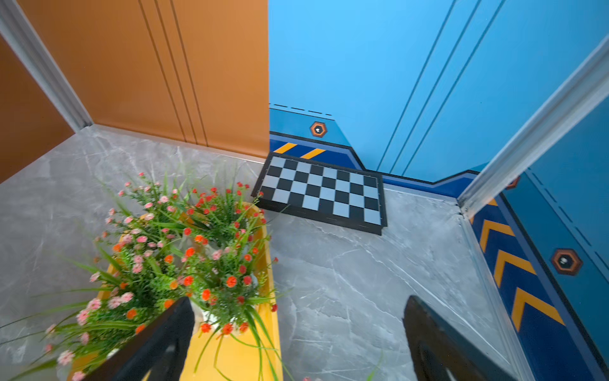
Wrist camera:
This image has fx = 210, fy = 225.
How big is the gap between the gripper tips and the checkered board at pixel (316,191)? In inches, please. Number only. 16.9
